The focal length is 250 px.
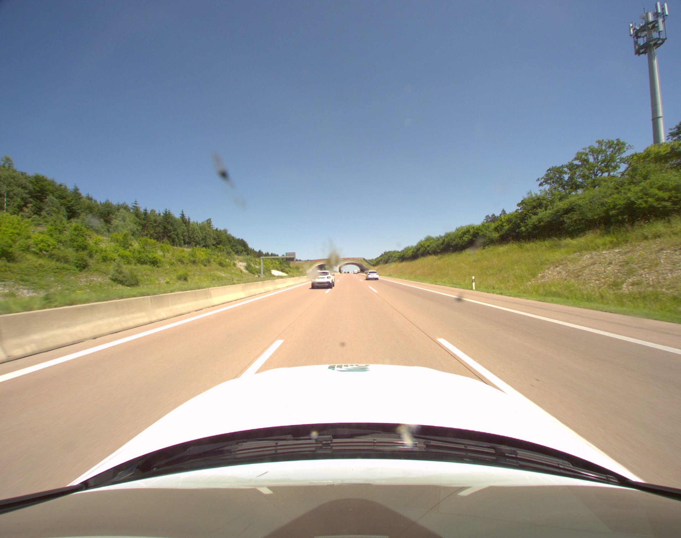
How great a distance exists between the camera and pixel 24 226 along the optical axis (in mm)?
31732

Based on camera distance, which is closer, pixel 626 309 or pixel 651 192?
pixel 626 309

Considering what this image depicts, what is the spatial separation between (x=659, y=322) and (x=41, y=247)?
50212mm

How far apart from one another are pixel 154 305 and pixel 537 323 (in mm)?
11509

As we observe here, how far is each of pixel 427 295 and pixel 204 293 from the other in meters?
11.5

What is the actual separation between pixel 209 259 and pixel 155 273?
74.5 ft

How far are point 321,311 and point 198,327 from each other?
4046 mm

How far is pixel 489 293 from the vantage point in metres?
15.6

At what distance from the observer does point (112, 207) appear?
75.9 meters

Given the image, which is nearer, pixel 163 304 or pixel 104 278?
pixel 163 304

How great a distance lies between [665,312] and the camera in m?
7.51

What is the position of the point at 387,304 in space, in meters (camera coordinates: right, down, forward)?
(1.83, 1.61, 11.14)

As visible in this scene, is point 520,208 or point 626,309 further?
point 520,208

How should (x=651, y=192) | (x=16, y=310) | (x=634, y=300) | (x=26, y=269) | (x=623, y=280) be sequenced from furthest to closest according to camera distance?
(x=26, y=269) → (x=651, y=192) → (x=623, y=280) → (x=634, y=300) → (x=16, y=310)

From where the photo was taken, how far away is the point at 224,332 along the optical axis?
6.47 m

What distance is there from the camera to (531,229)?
86.7 ft

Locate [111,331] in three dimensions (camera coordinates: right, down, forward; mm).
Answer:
(-6018, 1630, 6545)

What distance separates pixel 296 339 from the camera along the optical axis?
226 inches

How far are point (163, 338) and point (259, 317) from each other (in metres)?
2.99

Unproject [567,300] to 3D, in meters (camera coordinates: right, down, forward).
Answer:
(9.74, 1.43, 11.20)

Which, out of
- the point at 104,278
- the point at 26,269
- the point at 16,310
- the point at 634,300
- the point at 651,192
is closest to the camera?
the point at 16,310

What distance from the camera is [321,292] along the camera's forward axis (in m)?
18.0

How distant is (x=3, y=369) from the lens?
166 inches
